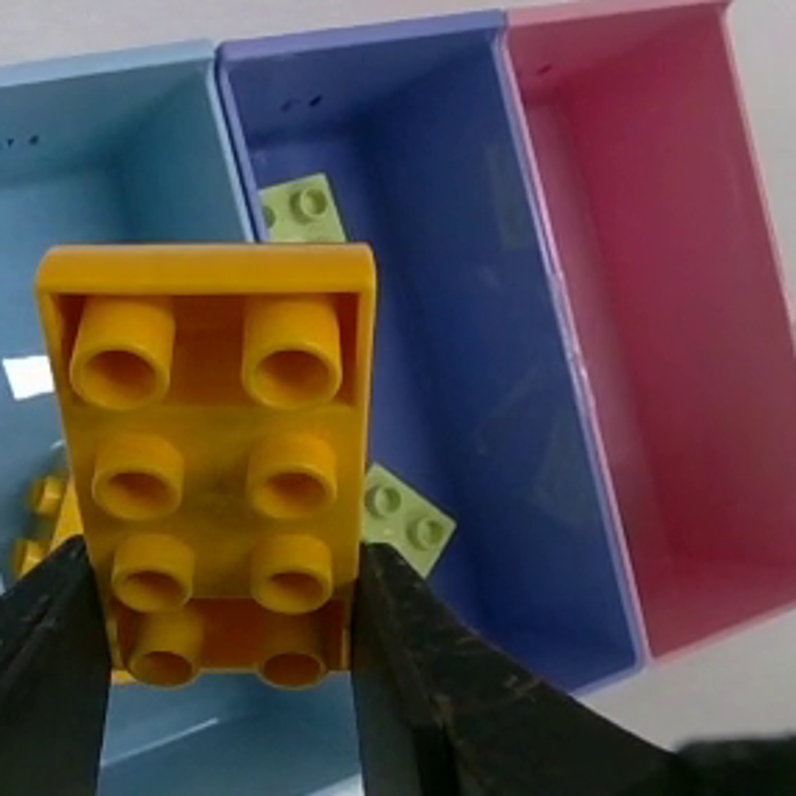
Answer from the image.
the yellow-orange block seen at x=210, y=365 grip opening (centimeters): 3.2
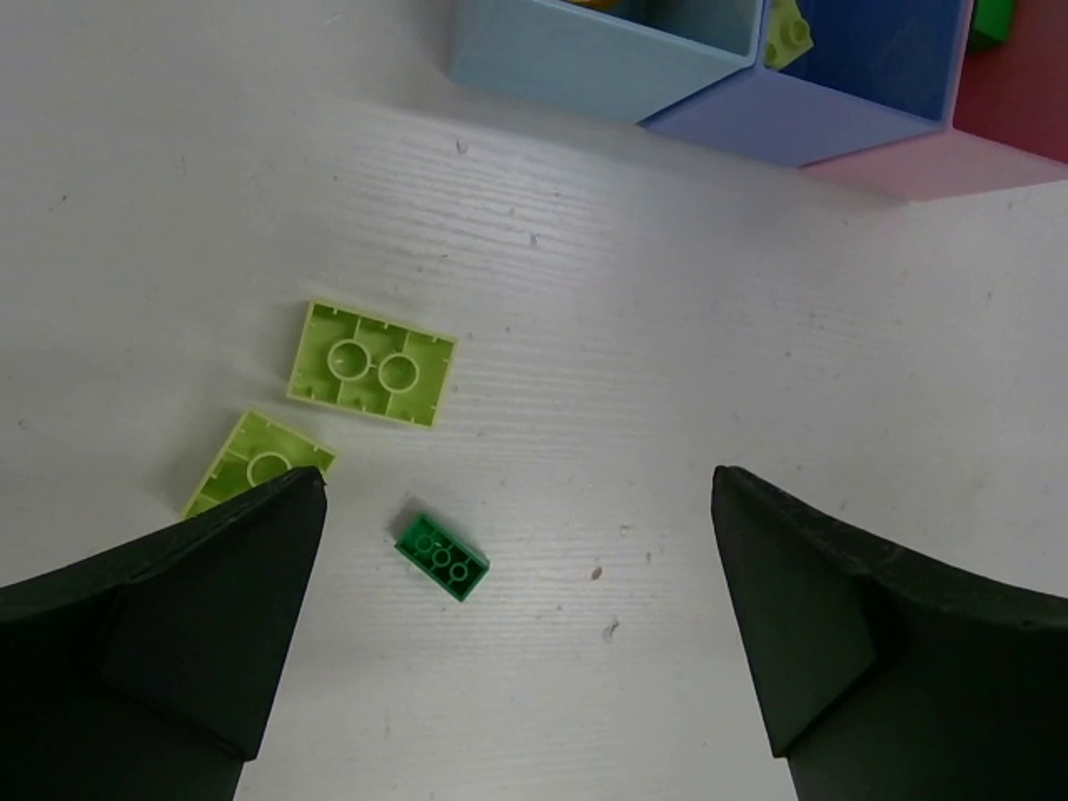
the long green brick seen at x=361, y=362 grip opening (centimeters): 3.0
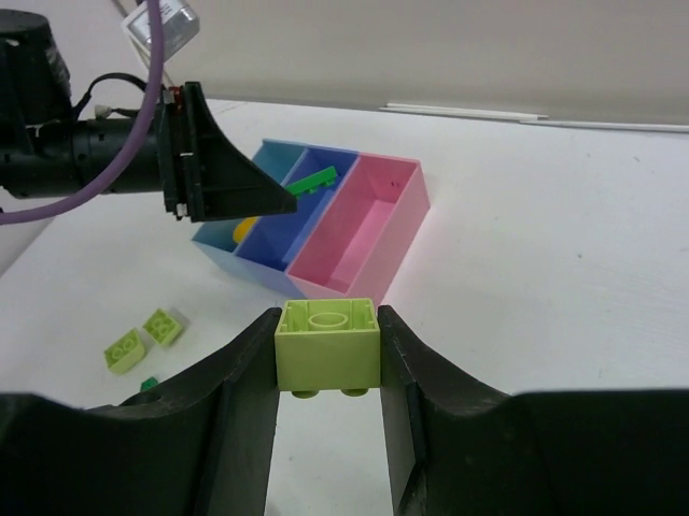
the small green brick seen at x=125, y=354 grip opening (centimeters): 5.0
